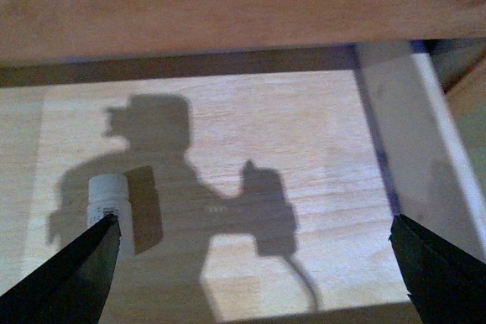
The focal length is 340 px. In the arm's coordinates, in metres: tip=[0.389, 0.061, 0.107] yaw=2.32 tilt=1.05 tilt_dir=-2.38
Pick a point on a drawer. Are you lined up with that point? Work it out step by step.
Drawer: pixel (280, 157)
Where the gripper would land, going straight down: (239, 292)
Gap right in the picture: about 0.032 m
Gap up in the picture: about 0.100 m
Picture right, in the arm's axes = (cos(yaw), sin(yaw)) = (cos(2.32), sin(2.32)) = (-0.681, 0.732)
Picture up, in the arm's axes = (-sin(yaw), cos(yaw)) = (-0.732, -0.681)
Move = gap right * picture right + gap up * picture up = 0.032 * (-0.681, 0.732) + 0.100 * (-0.732, -0.681) = (-0.095, -0.045) m
Goal = tip + move = (0.389, 0.061) + (-0.095, -0.045) = (0.294, 0.016) m
Distance to move = sqrt((-0.095)^2 + (-0.045)^2) = 0.105 m
Lined up (within 0.02 m)? 0.105 >= 0.02, so no
